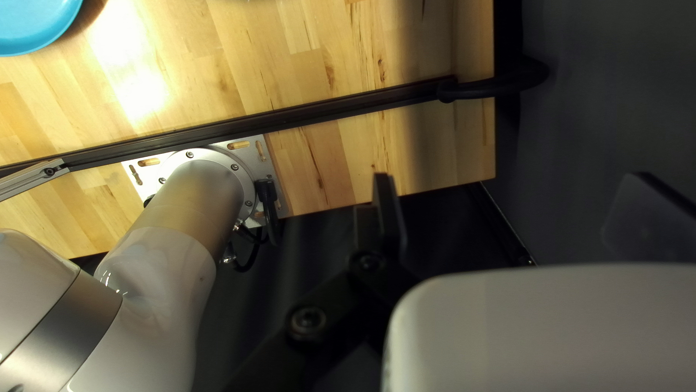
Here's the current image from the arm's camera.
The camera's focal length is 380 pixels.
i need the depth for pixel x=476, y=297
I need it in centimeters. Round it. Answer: 7 centimeters
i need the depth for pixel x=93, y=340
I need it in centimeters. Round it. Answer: 25 centimeters
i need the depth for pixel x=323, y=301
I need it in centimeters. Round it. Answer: 10 centimeters
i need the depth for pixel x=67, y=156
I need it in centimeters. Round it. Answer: 48 centimeters
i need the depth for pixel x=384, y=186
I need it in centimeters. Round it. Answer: 13 centimeters
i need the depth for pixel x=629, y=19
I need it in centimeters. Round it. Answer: 36 centimeters
